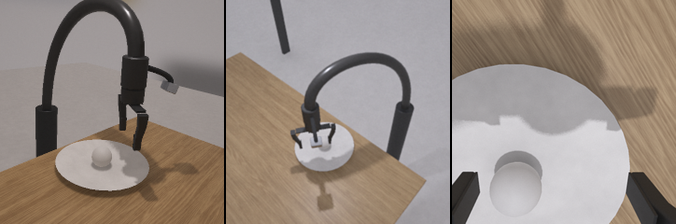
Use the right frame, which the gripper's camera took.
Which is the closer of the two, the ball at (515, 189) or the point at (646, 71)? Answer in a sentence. The ball at (515, 189) is nearer.
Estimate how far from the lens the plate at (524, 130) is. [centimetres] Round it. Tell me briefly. 24 centimetres.
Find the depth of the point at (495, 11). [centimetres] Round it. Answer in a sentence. I'd estimate 21 centimetres.
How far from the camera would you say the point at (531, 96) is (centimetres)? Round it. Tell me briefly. Roughly 22 centimetres from the viewpoint.
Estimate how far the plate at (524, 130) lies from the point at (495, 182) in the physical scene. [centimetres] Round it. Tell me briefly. Just about 6 centimetres.
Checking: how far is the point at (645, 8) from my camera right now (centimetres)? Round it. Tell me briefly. 22 centimetres or so.
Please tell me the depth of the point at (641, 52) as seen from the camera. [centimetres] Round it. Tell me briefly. Estimated at 23 centimetres.
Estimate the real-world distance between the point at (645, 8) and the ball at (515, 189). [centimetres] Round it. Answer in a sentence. My estimate is 22 centimetres.
